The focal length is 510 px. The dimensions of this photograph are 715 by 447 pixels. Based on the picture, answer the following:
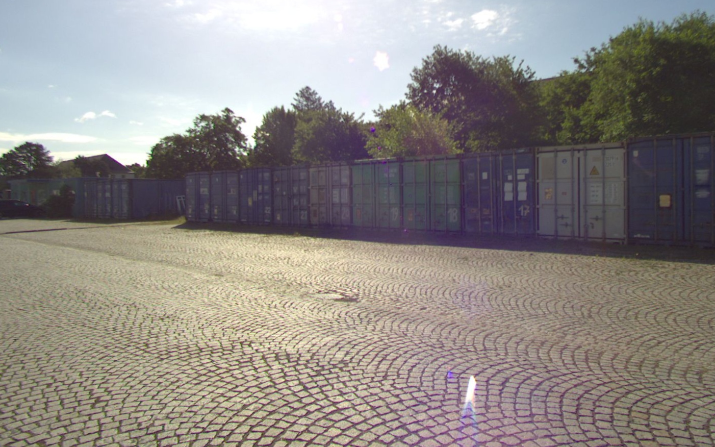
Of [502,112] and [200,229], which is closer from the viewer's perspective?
[200,229]

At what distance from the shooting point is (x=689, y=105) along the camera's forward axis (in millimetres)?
27492

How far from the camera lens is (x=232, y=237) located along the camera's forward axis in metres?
18.6

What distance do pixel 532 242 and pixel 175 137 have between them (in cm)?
6554

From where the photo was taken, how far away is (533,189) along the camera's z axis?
14.1 meters

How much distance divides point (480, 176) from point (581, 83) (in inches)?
1595

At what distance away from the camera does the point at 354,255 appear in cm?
1239

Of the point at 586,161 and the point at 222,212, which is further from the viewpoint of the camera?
the point at 222,212

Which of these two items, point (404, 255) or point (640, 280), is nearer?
point (640, 280)

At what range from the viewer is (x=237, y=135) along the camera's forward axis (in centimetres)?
7250

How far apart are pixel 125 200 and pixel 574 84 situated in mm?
42521

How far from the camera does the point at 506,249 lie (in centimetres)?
1234

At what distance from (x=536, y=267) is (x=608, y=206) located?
4485 mm

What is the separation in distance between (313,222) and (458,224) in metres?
6.84

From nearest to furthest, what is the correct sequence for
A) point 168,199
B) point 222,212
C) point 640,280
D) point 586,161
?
point 640,280
point 586,161
point 222,212
point 168,199

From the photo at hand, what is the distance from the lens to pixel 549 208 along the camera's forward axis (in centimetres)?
1380

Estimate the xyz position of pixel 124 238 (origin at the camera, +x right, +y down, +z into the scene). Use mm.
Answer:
(-8775, 503, 19901)

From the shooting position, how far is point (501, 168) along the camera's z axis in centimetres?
1474

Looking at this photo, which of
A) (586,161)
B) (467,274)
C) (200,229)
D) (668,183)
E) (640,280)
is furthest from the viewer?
(200,229)

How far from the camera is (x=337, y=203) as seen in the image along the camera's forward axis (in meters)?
19.7

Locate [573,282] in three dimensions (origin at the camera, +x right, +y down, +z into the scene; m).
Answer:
(3.50, 0.94, 8.07)

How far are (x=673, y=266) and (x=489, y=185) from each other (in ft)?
21.6

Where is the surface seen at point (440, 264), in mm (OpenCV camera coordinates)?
(1714, 821, 10461)
